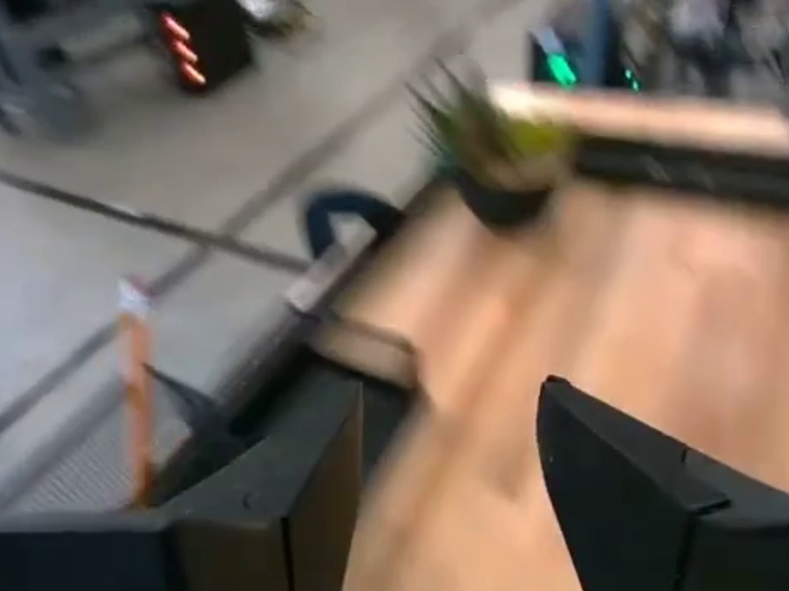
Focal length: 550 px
For a straight-on approach to the potted plant near <493, 143>, what lateral and vertical repositioning does the gripper need first?
right: 58 mm, then up: 31 mm
Along the line the hand is pointing, how far ahead of the fingertips does the potted plant near <493, 143> lie?
373 mm
